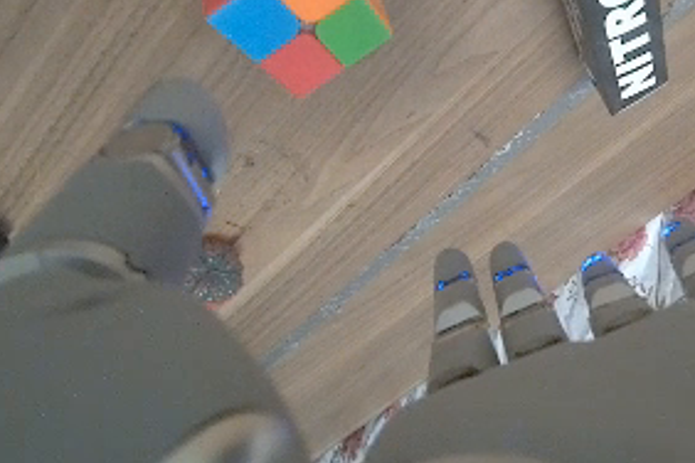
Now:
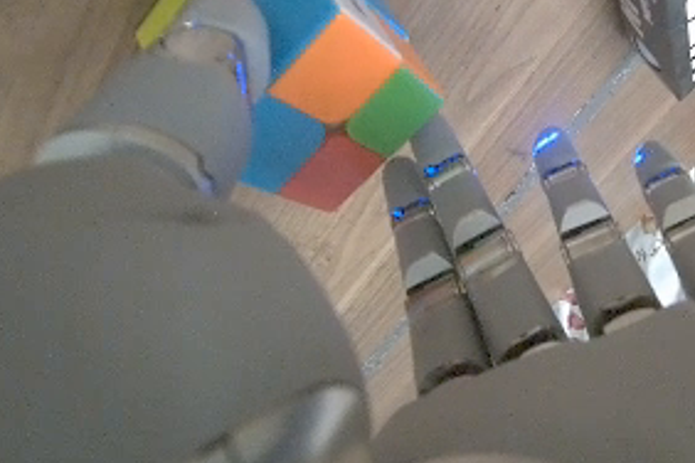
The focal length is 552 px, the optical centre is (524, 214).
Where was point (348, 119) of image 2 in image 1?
[317, 22]
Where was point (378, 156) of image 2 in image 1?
[336, 60]
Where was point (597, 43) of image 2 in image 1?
[554, 56]
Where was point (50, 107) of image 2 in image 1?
out of view
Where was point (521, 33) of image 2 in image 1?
[485, 27]
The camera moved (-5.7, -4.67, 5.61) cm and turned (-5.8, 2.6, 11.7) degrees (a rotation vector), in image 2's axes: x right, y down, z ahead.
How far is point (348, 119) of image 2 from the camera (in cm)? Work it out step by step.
Match in image 1: (317, 22)
Lens distortion: small, but non-square pixels can throw off triangulation
Estimated depth ≈ 14.5 cm
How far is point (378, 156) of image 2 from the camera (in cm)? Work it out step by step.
Match in image 1: (336, 60)
Lens distortion: small, but non-square pixels can throw off triangulation
Estimated depth ≈ 16.2 cm
